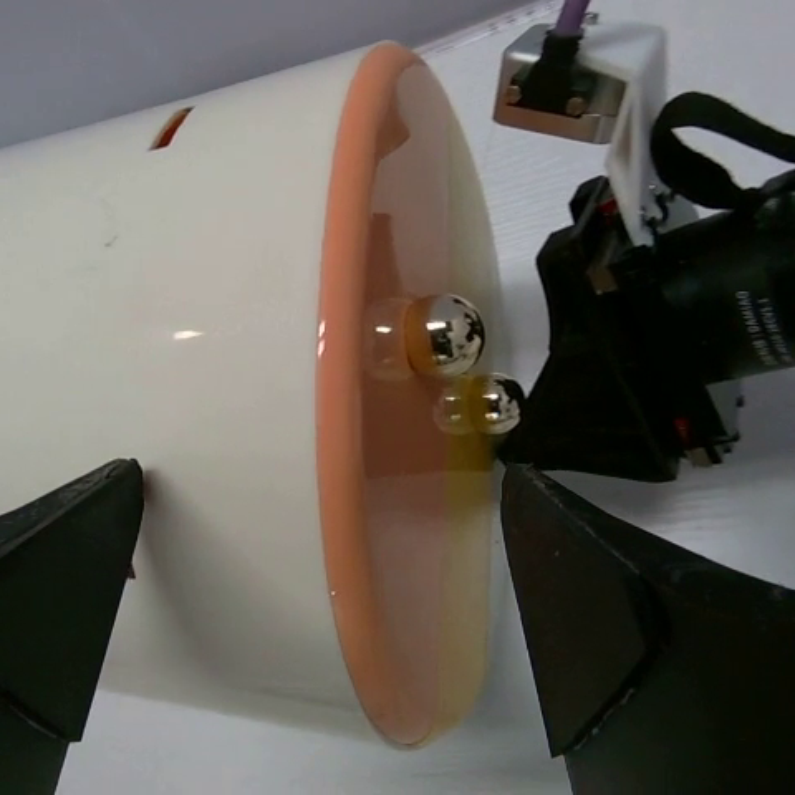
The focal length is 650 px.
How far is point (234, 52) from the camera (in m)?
0.455
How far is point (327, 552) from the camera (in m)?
0.119
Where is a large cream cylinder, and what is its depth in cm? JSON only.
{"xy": [176, 289], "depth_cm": 13.2}
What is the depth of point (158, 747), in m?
0.401
